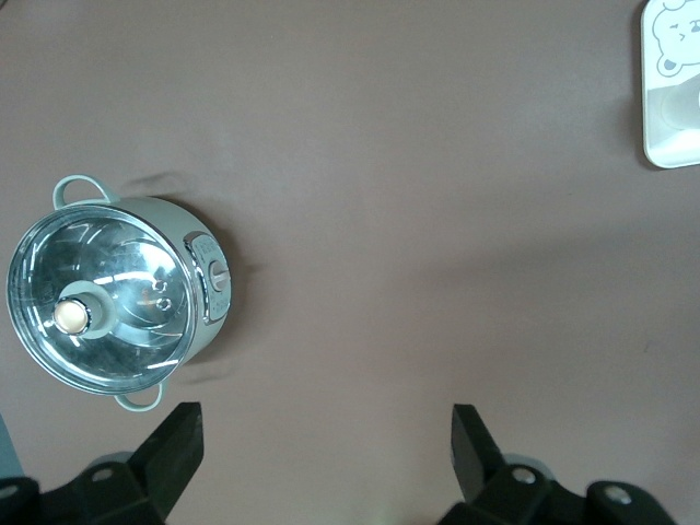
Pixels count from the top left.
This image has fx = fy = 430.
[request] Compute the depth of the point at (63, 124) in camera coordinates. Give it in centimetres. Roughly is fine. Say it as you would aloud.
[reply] sixty-one centimetres
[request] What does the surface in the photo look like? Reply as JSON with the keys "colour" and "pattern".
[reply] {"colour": "greyish brown", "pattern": "plain"}
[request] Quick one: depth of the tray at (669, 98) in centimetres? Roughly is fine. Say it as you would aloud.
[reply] fifty-six centimetres
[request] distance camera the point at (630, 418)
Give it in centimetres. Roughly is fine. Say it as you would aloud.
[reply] sixty-four centimetres
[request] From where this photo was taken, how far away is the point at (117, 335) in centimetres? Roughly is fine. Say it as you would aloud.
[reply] fifty-eight centimetres
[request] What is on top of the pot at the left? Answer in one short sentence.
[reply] A clear lid with a round knob is on top of the pot.
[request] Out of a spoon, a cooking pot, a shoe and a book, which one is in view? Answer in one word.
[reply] Pot
